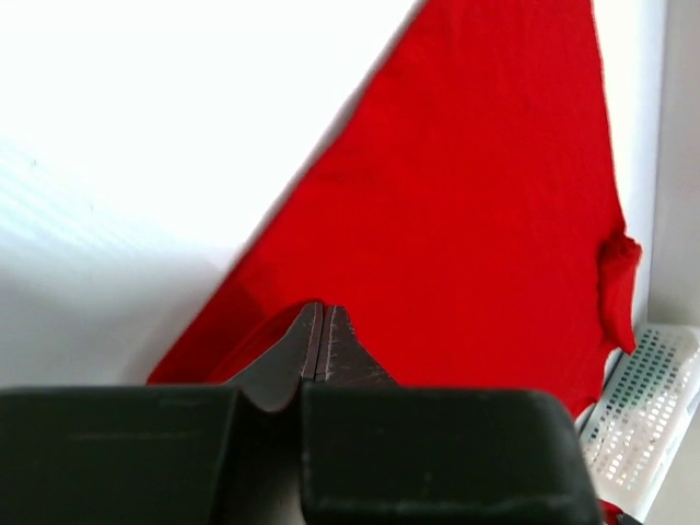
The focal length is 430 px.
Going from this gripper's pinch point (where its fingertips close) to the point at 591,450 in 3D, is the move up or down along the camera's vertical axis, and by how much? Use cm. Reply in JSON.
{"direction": "down", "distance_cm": 26.5}

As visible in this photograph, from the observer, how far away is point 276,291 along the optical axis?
0.187 m

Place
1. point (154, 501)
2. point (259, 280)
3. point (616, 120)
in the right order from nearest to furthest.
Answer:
point (154, 501), point (259, 280), point (616, 120)

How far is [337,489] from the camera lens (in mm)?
30

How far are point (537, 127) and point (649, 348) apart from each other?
571mm

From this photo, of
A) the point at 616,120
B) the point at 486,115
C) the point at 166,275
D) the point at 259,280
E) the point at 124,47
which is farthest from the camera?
the point at 616,120

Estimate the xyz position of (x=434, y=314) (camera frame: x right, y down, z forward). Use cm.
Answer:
(6.0, 3.1, 27.6)

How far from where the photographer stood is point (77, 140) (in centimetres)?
12.3

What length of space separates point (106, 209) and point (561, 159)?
1.057ft

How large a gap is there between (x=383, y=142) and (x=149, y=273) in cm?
11.8

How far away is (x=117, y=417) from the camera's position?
0.032m

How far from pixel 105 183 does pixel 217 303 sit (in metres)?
0.061

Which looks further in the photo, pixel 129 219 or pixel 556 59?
pixel 556 59

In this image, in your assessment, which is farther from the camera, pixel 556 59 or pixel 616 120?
pixel 616 120

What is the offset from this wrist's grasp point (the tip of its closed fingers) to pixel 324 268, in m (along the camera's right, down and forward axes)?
(-0.003, -0.016, 0.052)

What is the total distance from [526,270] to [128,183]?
0.309 meters

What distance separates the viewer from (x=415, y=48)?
19.7cm

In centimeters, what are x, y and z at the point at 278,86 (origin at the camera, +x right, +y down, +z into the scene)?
(-2.4, -6.7, 15.9)

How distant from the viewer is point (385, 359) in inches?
10.02

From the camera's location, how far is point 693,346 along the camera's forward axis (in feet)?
2.126

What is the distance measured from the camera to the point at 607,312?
20.77 inches

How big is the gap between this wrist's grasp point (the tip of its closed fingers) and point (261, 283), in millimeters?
43

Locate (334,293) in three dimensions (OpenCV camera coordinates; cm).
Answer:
(-0.4, 1.3, 21.0)

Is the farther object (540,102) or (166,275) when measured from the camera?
(540,102)

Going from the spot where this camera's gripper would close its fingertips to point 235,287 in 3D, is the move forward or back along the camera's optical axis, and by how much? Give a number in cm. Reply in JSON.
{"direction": "forward", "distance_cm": 2.4}

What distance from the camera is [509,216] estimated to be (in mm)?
303
